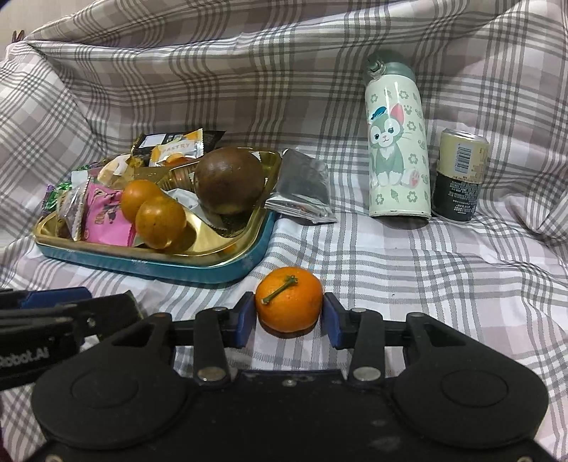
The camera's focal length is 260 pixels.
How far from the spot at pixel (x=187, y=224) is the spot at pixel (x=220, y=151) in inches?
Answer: 2.8
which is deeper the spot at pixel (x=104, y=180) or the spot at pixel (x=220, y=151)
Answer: spot at pixel (x=104, y=180)
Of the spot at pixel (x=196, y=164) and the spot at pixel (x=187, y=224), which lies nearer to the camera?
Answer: spot at pixel (x=187, y=224)
